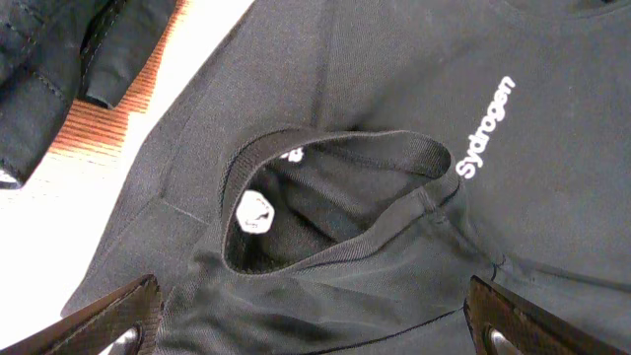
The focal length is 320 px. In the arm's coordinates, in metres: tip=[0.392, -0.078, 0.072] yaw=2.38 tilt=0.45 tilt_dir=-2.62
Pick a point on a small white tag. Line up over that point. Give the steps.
Small white tag: pixel (254, 210)
Spot straight below the gripper: (299, 249)
Gap right in the image: about -0.019 m
Gap up in the image: about 0.019 m
Image right, in the arm's axes = (cos(yaw), sin(yaw)) = (cos(2.38), sin(2.38)) = (-0.724, 0.690)
Image up, in the arm's axes = (-sin(yaw), cos(yaw)) = (-0.690, -0.724)
Move = gap right * image right + gap up * image up = -0.019 * (-0.724, 0.690) + 0.019 * (-0.690, -0.724) = (0.001, -0.027) m
New position = tip + move = (0.392, -0.078) + (0.001, -0.027) = (0.393, -0.105) m
Distance to move = sqrt(0.001^2 + (-0.027)^2) = 0.027 m
Lined up before moving (within 0.02 m)? 0.027 >= 0.02, so no
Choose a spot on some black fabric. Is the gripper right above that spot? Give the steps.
Black fabric: pixel (73, 54)
Spot straight below the gripper: (299, 249)
Gap right in the image: about -0.092 m
Gap up in the image: about 0.082 m
Image right, in the arm's axes = (cos(yaw), sin(yaw)) = (cos(2.38), sin(2.38)) = (-0.724, 0.690)
Image up, in the arm's axes = (-sin(yaw), cos(yaw)) = (-0.690, -0.724)
Move = gap right * image right + gap up * image up = -0.092 * (-0.724, 0.690) + 0.082 * (-0.690, -0.724) = (0.010, -0.123) m
New position = tip + move = (0.392, -0.078) + (0.010, -0.123) = (0.402, -0.201) m
Distance to move = sqrt(0.010^2 + (-0.123)^2) = 0.123 m
Lined up (within 0.02 m)? 0.123 >= 0.02, so no
